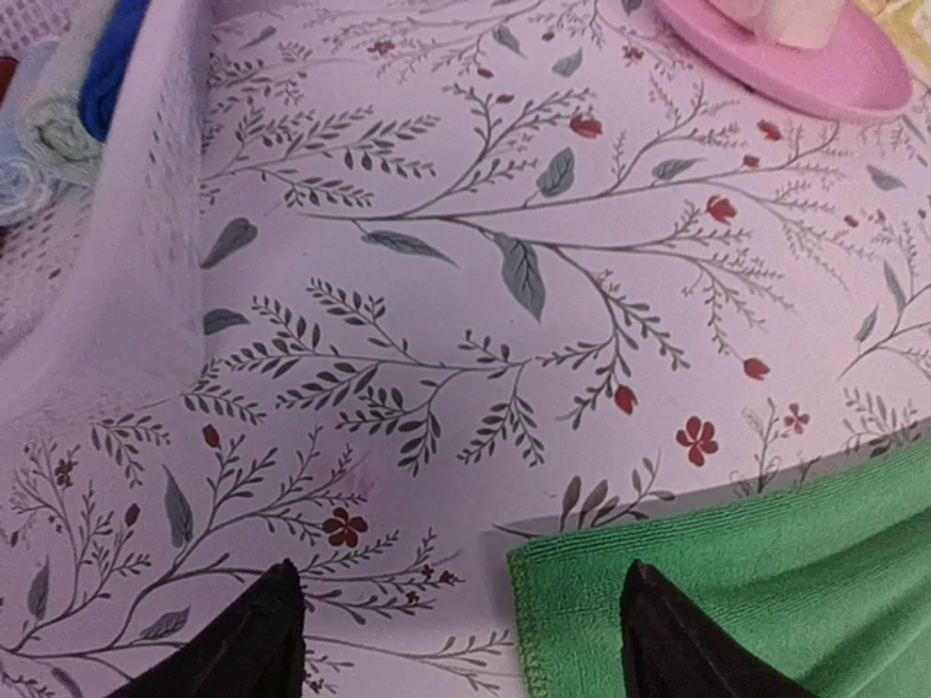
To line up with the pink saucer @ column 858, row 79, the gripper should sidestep right.
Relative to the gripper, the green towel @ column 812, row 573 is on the right.
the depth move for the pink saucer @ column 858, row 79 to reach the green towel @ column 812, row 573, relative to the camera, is closer
